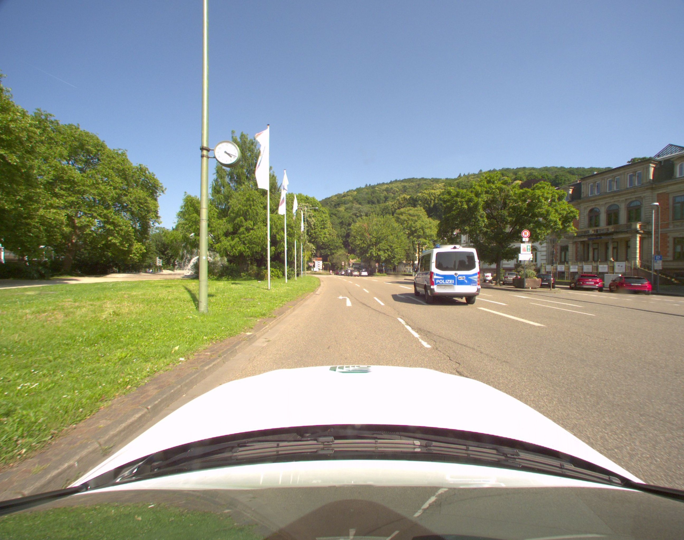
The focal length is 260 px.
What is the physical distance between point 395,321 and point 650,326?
684 cm

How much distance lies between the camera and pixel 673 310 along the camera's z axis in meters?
9.95

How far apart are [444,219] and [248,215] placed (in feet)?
60.8

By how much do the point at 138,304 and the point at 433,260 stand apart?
9854mm

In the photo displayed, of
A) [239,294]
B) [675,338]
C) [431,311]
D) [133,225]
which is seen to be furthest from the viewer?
[133,225]

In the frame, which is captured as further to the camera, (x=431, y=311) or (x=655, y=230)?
(x=655, y=230)

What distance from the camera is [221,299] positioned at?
9.87 metres

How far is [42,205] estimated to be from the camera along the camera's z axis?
74.7 feet

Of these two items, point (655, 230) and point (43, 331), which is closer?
point (43, 331)

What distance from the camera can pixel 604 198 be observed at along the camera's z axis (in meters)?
31.2

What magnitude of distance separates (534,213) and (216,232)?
28737 millimetres

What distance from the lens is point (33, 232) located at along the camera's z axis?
21.3 metres

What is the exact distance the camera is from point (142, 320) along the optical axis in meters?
5.93

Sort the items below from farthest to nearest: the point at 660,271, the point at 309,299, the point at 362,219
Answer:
1. the point at 362,219
2. the point at 660,271
3. the point at 309,299

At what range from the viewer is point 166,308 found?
7.33m

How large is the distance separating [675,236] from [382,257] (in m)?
41.2

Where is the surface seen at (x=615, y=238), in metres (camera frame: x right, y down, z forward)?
(31.64, -3.49, 30.14)

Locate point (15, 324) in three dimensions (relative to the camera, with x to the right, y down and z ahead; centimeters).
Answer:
(-627, 104, 485)

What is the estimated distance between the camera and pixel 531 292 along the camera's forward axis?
1684 centimetres

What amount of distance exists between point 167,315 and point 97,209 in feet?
117

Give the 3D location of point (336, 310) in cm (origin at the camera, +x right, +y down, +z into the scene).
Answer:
(-37, 154, 948)

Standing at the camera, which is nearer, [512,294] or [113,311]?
[113,311]

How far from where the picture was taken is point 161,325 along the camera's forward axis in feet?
18.8
